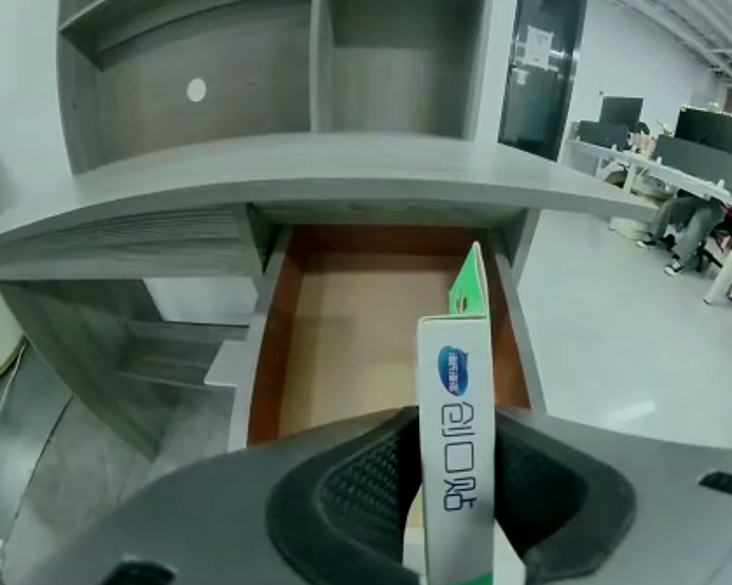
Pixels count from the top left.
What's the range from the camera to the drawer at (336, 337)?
It's about 24.1 cm away.
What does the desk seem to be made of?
Grey wood or wood laminate
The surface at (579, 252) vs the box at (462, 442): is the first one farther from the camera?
yep
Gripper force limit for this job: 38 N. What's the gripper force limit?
38 N
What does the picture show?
A gripper holds a small white and green box in front of a grey desk with an open, empty drawer, in an office with people's workstations to the right.
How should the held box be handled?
Grip it lightly so the thin cardboard isn't crushed, and keep its open flap upright.
